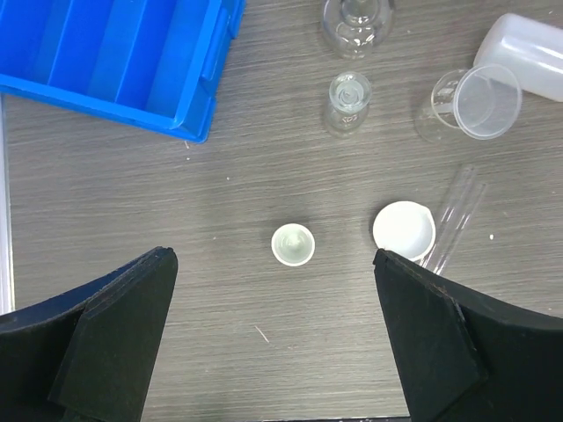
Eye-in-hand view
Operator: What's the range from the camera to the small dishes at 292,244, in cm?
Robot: 38.4 centimetres.
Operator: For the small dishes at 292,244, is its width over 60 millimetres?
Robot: No.
